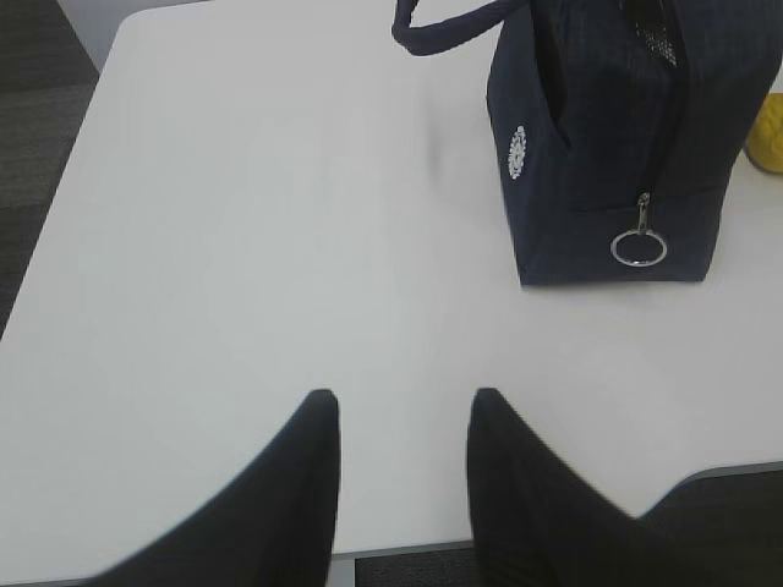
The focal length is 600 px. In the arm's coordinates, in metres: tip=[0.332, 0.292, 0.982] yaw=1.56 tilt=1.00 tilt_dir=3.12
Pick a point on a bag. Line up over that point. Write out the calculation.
Bag: at (611, 135)
Where the gripper would land: below the picture
Gap right in the picture ≈ 0.094 m
Gap up in the picture ≈ 0.169 m
Picture right, in the arm's axes = (cos(yaw), sin(yaw)) = (cos(1.56), sin(1.56)) = (0.011, 1.000)
Picture up, in the arm's axes = (-sin(yaw), cos(yaw)) = (-1.000, 0.011)
Move = gap right · picture right + gap up · picture up = 0.094 · (0.011, 1.000) + 0.169 · (-1.000, 0.011) = (-0.168, 0.096) m
Target = tip + move = (0.332, 0.292) + (-0.168, 0.096) = (0.164, 0.388) m
Length of the move = √((-0.168)² + 0.096²) = 0.193 m
Lined up to begin with (within 0.02 m)? 0.193 ≥ 0.02, so no
